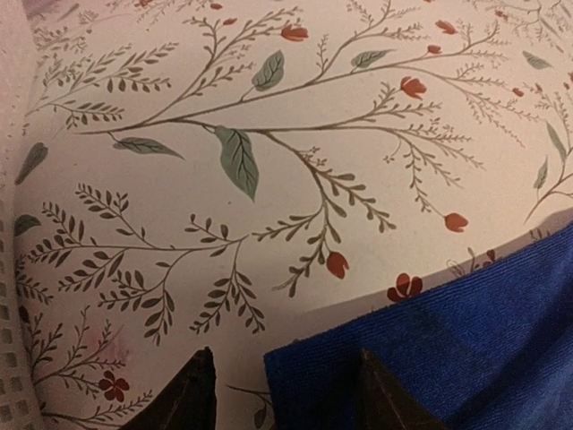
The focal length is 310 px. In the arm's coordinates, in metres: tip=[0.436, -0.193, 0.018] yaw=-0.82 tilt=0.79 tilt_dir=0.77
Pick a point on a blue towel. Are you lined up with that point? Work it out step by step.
Blue towel: pixel (478, 347)
Spot straight below the gripper: (284, 364)
Error right in the image ~ 0.077 m
Error up in the image ~ -0.002 m
Image right, in the arm's axes = (cos(yaw), sin(yaw)) = (cos(-0.82), sin(-0.82)) = (0.682, -0.731)
Image up, in the arm's axes = (-sin(yaw), cos(yaw)) = (0.731, 0.682)
Move = error right * image right + error up * image up = 0.077 * (0.682, -0.731) + (-0.002) * (0.731, 0.682) = (0.051, -0.058) m
Target = tip + move = (0.436, -0.193) + (0.051, -0.058) = (0.487, -0.251) m
Distance to move = sqrt(0.051**2 + (-0.058)**2) = 0.077 m
Lined up (within 0.02 m)? 0.077 >= 0.02, so no
